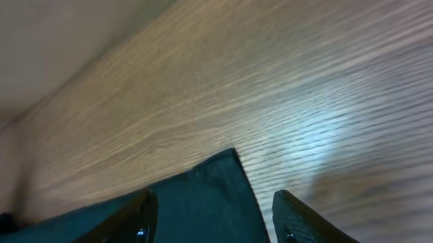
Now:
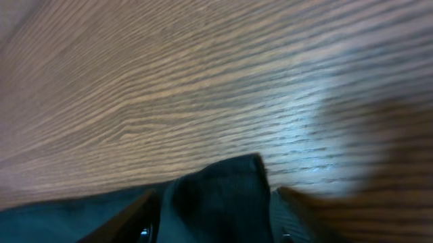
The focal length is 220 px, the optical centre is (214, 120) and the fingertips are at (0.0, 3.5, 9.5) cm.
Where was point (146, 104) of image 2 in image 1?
[169, 130]
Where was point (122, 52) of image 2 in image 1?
[150, 101]
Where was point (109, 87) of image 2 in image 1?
[143, 122]
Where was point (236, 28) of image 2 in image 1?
[216, 88]
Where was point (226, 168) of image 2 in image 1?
[218, 157]
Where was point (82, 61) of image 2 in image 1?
[121, 107]
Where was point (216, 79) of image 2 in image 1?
[209, 113]
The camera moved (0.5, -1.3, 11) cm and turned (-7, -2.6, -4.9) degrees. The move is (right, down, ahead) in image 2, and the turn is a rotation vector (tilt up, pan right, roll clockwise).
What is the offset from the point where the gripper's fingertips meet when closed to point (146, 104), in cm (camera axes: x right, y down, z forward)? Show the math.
In image 1: (169, 130)
Lens distortion: small
With the camera's turn undone = (169, 130) rotated by (7, 2.6, 4.9) degrees = (180, 100)
Shift in x = 180 - 146 = 34 px
Pixels from centre = 180 - 214 = -34 px
Depth = (focal length * move right - pixels from centre * move ahead) / shift = (220 * 0.5 - (-34) * 11) / 34 = (110 - (-374)) / 34 = 484 / 34 = 14.2 cm
Right of the camera = (x - centre x) * depth / focal length = (146 - 214) * 14.2 / 220 = -4.4 cm
Down from the camera = (y - centre y) * depth / focal length = (104 - 120) * 14.2 / 220 = -1.0 cm
From the fingertips = (right, down, depth) - fingertips = (-4.4, -1.0, 14.2) - (0.0, 3.5, 9.5) = (-4.4, -4.5, 4.7) cm
Is that point where the fingertips would close? no
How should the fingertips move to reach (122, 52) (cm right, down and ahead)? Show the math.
In image 1: (150, 101)
Lens distortion: small
With the camera's turn undone = (150, 101) rotated by (7, 2.6, 4.9) degrees = (163, 69)
Shift in x = 163 - 122 = 41 px
Pixels from centre = 163 - 214 = -51 px
Depth = (focal length * move right - pixels from centre * move ahead) / shift = (220 * 0.5 - (-51) * 11) / 41 = (110 - (-561)) / 41 = 671 / 41 = 16.4 cm
Right of the camera = (x - centre x) * depth / focal length = (122 - 214) * 16.4 / 220 = -6.9 cm
Down from the camera = (y - centre y) * depth / focal length = (52 - 120) * 16.4 / 220 = -5.1 cm
From the fingertips = (right, down, depth) - fingertips = (-6.9, -5.1, 16.4) - (0.0, 3.5, 9.5) = (-6.9, -8.6, 6.9) cm
Is that point where the fingertips would close? no
